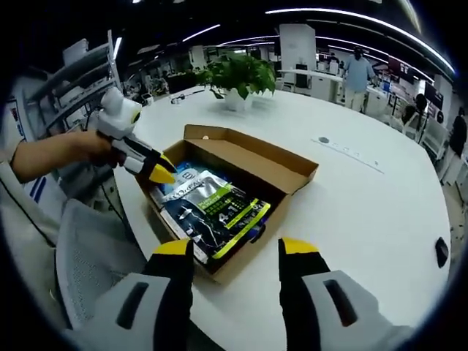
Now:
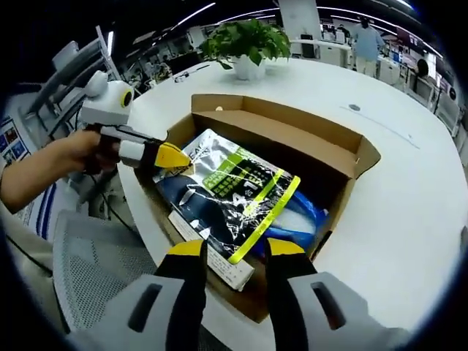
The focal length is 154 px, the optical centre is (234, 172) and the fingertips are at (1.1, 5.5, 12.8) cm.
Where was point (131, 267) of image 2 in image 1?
[123, 257]
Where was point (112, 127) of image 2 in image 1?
[121, 141]
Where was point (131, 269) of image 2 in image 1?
[123, 259]
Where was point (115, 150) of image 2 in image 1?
[121, 159]
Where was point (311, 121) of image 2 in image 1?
[278, 153]
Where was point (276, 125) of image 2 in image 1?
[250, 156]
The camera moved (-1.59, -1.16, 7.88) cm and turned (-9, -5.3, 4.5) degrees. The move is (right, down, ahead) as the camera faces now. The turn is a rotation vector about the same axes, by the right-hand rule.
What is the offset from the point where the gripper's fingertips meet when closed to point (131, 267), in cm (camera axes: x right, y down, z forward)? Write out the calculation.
Match in image 1: (123, 257)
Lens distortion: noticeable, but triangulation still works here
With the camera's turn undone = (123, 257) rotated by (9, 5.3, -4.5) degrees = (155, 231)
Shift in y = 231 - 267 = -36 px
Pixels from centre = 231 - 172 = 59 px
Depth = (focal length × move down - pixels from centre × move ahead) / shift = (154 × (-1.16) - 59 × 7.88) / (-36) = (-178.64 - 464.92) / (-36) = -643.56 / (-36) = 17.9 cm
Right of the camera ≈ -17.5 cm
Down from the camera ≈ 16.0 cm
Offset = (right, down, depth) - fingertips = (-17.5, 16.0, 17.9) - (1.1, 5.5, 12.8) = (-18.6, 10.5, 5.1) cm
Would the fingertips close on that exact spot? no
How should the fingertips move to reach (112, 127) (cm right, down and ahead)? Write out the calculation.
Match in image 1: (121, 141)
Lens distortion: too large to triangulate
Depth by eye ≈ 15.6 cm
Right of the camera ≈ -16.7 cm
Down from the camera ≈ -6.2 cm
Offset = (right, down, depth) - fingertips = (-16.7, -6.2, 15.6) - (1.1, 5.5, 12.8) = (-17.8, -11.7, 2.8) cm
Would the fingertips close on that exact spot? no
